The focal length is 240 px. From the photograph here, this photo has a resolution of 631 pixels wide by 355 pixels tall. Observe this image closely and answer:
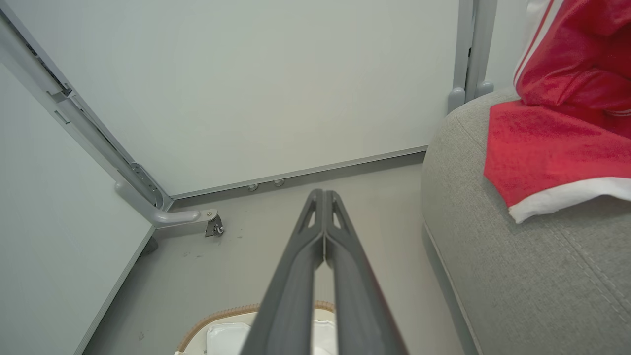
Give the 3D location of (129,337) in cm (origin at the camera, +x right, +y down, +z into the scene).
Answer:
(-45.9, 39.6, 57.2)

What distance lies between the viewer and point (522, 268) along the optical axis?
0.213 meters

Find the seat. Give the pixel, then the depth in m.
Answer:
(517,275), 0.216 m

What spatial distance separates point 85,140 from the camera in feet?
1.907

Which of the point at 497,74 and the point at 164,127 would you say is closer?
the point at 497,74

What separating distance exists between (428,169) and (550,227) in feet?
0.717

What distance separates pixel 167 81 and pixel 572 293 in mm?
776

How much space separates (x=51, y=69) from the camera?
1.809 ft

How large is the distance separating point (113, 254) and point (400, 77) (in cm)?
85.0

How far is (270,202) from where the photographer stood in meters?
0.808

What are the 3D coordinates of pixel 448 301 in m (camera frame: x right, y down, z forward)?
(0.256, 0.239, 0.458)

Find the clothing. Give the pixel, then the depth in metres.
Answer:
(552, 128), 0.209 metres

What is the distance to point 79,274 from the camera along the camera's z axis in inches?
20.45

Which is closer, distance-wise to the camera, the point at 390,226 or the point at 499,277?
the point at 499,277

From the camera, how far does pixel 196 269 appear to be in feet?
2.231

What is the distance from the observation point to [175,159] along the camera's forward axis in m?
0.747

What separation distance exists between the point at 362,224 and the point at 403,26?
47.5 centimetres

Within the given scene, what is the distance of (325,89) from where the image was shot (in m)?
0.606

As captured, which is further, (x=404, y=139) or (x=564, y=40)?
(x=404, y=139)
